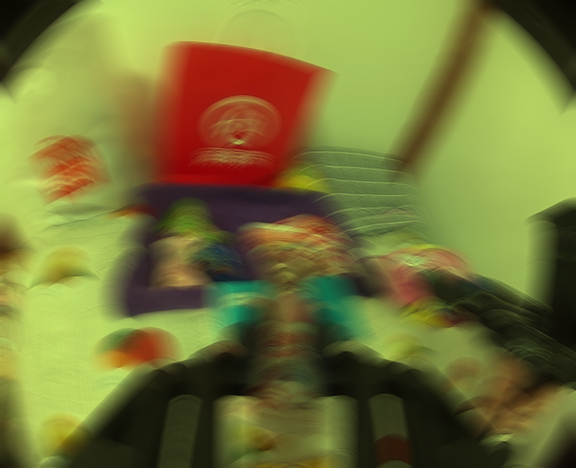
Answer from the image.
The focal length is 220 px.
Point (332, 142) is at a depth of fifty-two centimetres.
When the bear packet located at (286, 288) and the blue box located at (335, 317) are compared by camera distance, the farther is the blue box.
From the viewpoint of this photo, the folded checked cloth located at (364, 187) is fifty-two centimetres away.
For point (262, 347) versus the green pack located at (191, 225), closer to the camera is point (262, 347).
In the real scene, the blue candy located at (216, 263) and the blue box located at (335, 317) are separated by fifteen centimetres, point to point.
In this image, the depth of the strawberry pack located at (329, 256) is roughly thirty-five centimetres.
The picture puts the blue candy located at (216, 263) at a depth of twenty-six centimetres.
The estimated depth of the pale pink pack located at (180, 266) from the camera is twenty-five centimetres.
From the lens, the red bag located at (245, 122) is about twenty-nine centimetres away.
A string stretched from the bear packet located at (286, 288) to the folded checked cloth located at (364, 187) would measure forty-eight centimetres.
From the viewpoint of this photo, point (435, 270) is thirteen centimetres away.
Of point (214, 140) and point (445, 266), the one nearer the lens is point (445, 266).
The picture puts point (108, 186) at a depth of twenty-four centimetres.
